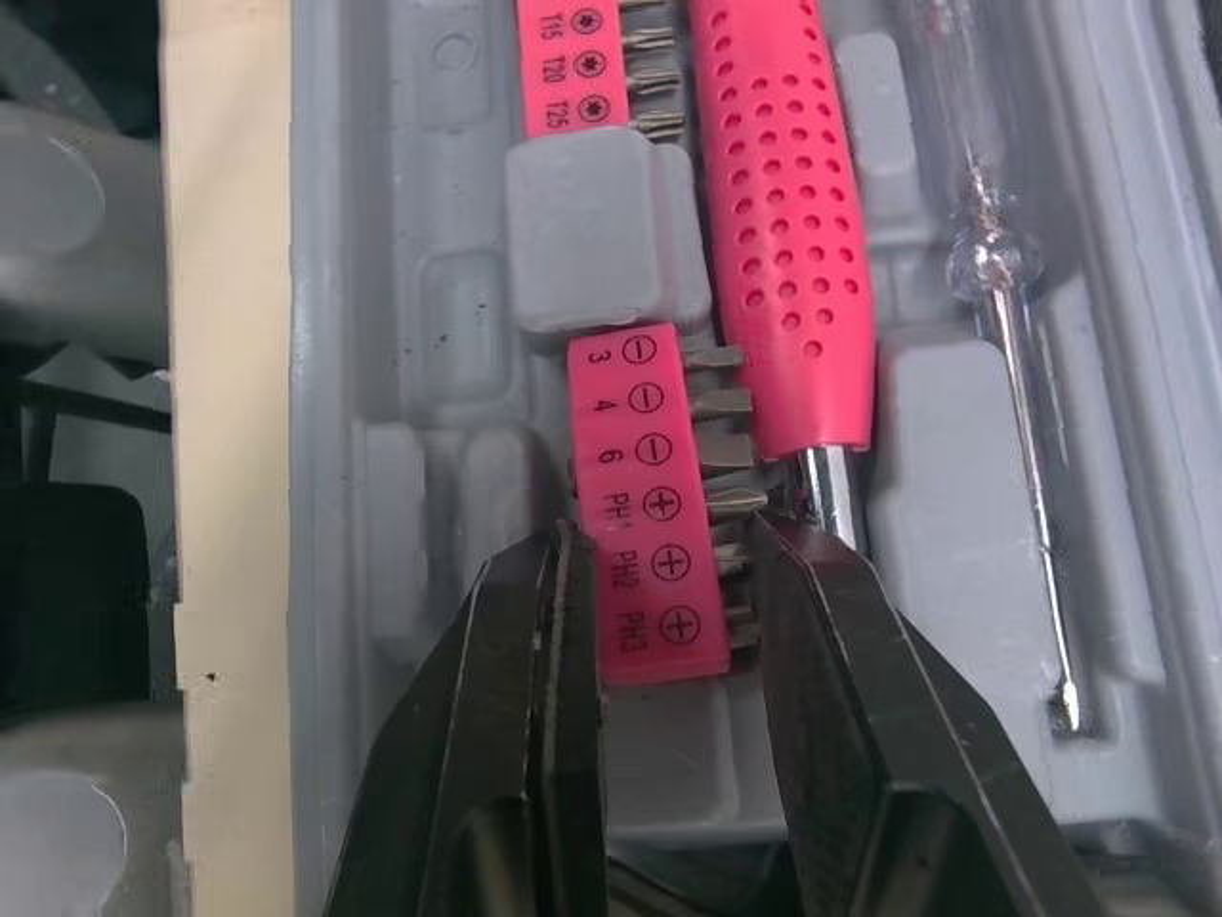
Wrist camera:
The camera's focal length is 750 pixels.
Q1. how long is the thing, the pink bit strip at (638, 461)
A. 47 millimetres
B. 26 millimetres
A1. A. 47 millimetres

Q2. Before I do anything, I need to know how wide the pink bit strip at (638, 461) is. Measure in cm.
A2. 1.6 centimetres

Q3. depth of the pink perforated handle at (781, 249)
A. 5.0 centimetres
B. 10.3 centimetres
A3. B. 10.3 centimetres

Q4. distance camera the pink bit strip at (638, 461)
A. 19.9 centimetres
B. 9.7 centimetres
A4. B. 9.7 centimetres

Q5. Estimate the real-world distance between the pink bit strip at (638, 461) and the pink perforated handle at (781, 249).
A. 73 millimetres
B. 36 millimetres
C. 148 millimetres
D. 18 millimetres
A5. B. 36 millimetres

